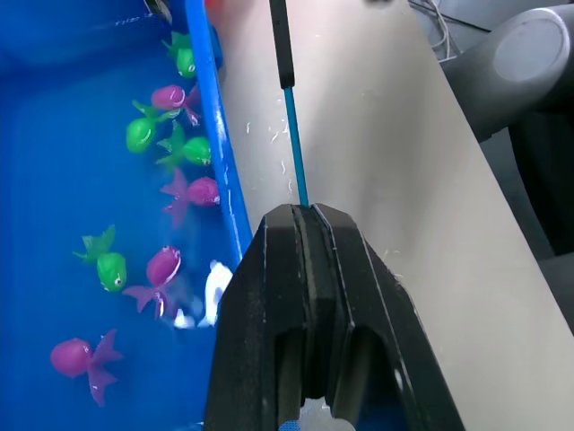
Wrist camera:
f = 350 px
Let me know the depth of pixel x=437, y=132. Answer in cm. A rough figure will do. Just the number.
26
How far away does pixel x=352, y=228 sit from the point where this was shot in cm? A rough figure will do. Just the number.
7
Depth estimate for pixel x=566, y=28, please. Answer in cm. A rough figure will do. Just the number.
30
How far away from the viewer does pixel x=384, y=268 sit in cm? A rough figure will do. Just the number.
7
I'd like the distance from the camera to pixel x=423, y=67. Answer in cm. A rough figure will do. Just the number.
29
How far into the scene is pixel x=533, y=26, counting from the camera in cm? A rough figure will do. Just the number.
32
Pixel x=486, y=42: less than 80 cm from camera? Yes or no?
yes
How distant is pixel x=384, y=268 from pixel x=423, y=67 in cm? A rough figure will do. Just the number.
27
